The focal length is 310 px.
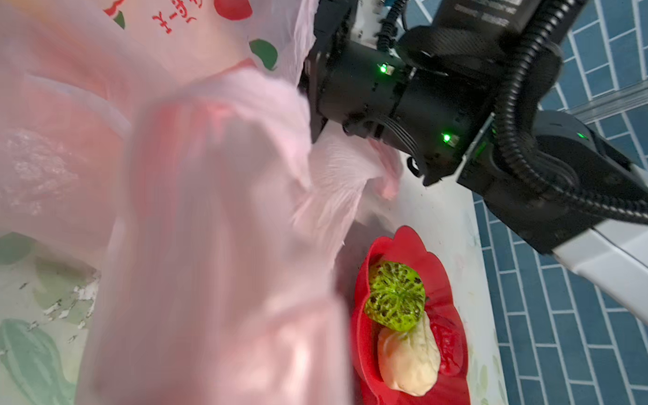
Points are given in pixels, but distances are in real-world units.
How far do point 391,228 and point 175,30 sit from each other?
15.58 inches

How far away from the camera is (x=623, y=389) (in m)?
0.682

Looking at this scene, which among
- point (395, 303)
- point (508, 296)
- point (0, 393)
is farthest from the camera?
point (508, 296)

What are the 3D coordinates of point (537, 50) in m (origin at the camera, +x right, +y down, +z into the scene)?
(0.104, -0.071, 0.181)

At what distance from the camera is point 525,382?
0.767 m

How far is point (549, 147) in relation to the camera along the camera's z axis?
0.644ft

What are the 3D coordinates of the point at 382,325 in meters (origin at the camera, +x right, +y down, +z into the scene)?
(0.065, 0.138, 0.391)

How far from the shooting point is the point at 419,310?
1.157ft

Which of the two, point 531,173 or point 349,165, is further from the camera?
point 349,165

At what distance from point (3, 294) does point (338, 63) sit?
0.245 metres

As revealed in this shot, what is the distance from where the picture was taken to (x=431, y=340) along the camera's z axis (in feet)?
1.221

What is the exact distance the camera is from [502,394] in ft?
2.290

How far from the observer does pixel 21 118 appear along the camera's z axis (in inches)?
6.66

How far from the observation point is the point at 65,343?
0.161 m

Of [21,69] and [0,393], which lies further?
[21,69]

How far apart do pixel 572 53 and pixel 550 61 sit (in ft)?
2.343

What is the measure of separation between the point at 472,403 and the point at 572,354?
30.7 centimetres

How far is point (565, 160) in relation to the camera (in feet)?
0.641

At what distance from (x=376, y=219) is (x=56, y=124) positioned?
1.313ft

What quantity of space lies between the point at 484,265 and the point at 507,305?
0.361 feet

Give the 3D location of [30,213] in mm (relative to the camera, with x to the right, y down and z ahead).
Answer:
(-179, 6, 162)

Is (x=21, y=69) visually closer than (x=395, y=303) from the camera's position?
Yes

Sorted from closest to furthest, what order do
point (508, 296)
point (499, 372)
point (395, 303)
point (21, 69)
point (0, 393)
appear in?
point (0, 393) < point (21, 69) < point (395, 303) < point (499, 372) < point (508, 296)
